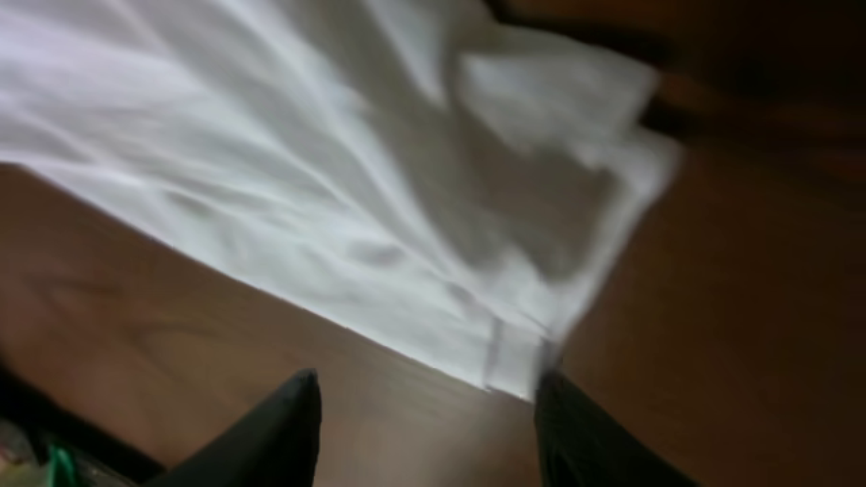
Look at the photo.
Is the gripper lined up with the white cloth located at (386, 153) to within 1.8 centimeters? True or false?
false
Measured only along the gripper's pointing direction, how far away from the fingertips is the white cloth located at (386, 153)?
around 8.8 centimeters
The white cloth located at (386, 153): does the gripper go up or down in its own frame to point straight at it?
up
